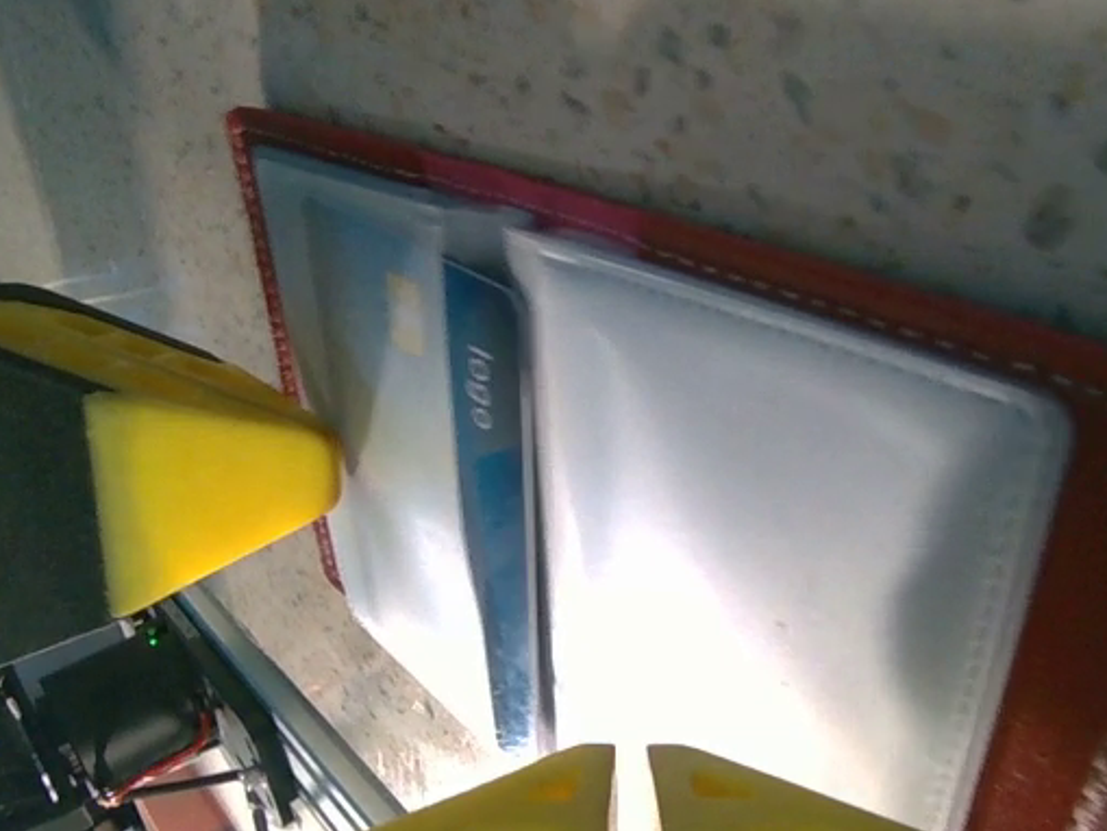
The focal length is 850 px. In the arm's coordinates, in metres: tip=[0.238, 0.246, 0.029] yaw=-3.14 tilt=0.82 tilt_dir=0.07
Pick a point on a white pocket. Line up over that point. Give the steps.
White pocket: at (788, 573)
Going straight down, the gripper lands at: (711, 724)
Error right in the image ≈ 0.008 m
Error up in the image ≈ 0.026 m
Image right, in the arm's axes = (cos(yaw), sin(yaw)) = (cos(-3.14), sin(-3.14)) = (-1.000, -0.002)
Image up, in the arm's axes = (-sin(yaw), cos(yaw)) = (0.002, -1.000)
Move = error right * image right + error up * image up = 0.008 * (-1.000, -0.002) + 0.026 * (0.002, -1.000) = (-0.008, -0.026) m
New position = tip + move = (0.238, 0.246) + (-0.008, -0.026) = (0.230, 0.220) m
Distance to move = sqrt((-0.008)^2 + (-0.026)^2) = 0.027 m
Lined up before moving (within 0.02 m)? 0.027 >= 0.02, so no
